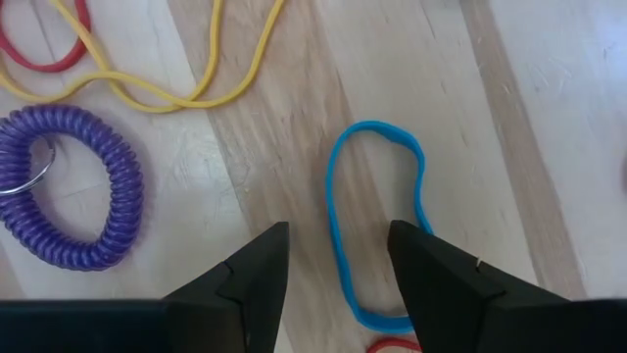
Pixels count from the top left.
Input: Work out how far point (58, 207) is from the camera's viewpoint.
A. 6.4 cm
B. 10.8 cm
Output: B.
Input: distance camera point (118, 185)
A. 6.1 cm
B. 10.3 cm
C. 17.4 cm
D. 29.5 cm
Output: B.
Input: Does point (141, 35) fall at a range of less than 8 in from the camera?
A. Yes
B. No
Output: A.
